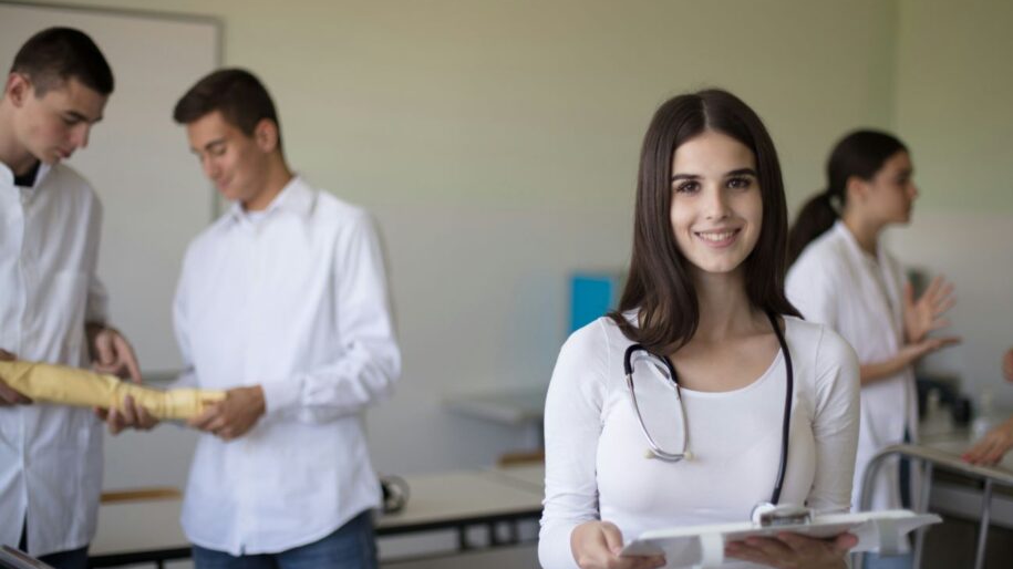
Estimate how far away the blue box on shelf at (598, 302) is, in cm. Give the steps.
Edge pixels: (573, 272), (573, 331)
Real size ≈ 29.0 cm
Size in pixels = 331 − 272 = 59 px
Focal length ≈ 1230 px
Distance = focal length × real size ÷ size in pixels = 1230 × 29.0 ÷ 59 = 604.6 cm
